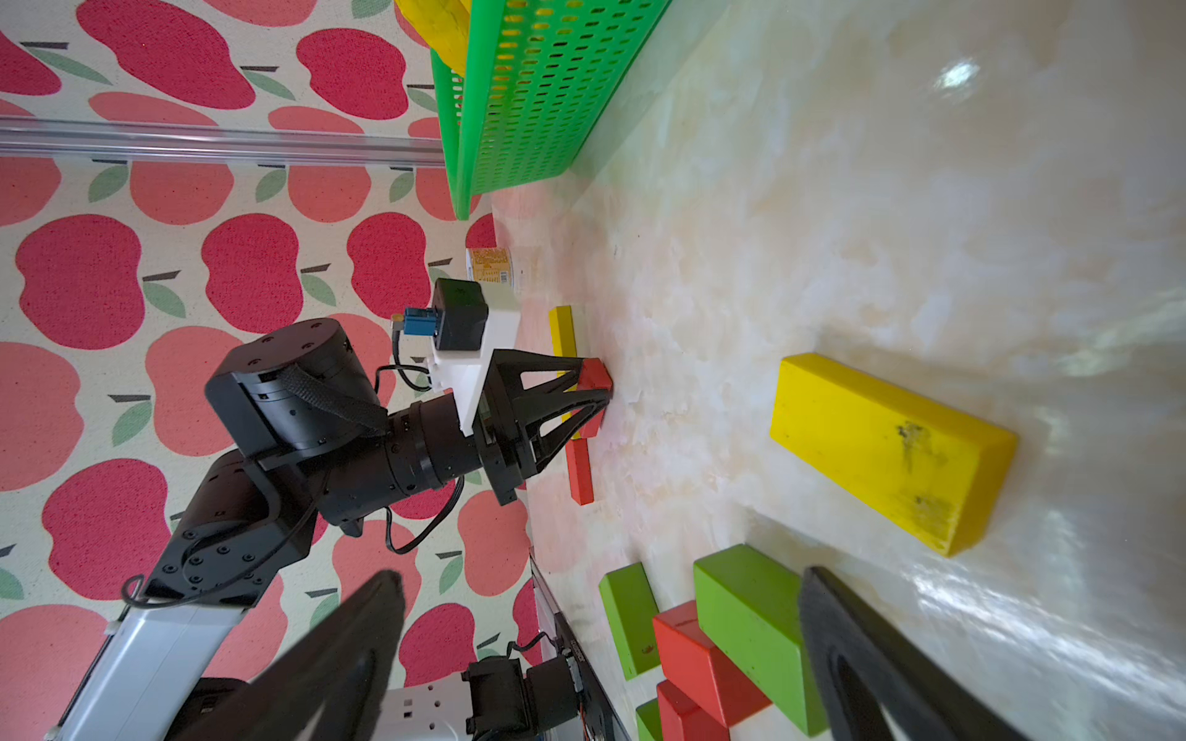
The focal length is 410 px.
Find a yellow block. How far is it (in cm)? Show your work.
Position in the image: (920, 459)
Endpoints: (862, 500), (905, 391)
Size in pixels = √((905 - 862)² + (500 - 391)²) = 117 px
Physical size ≈ 3.2 cm
Depth = focal length · physical size / size in pixels = 410 · 3.2 / 117 = 11.2 cm
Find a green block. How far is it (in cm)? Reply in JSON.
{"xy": [623, 588], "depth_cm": 30.1}
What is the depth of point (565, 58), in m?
0.207
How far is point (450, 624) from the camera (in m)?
0.773
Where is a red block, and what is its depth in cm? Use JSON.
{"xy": [698, 667], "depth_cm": 19.4}
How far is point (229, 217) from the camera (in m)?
0.701
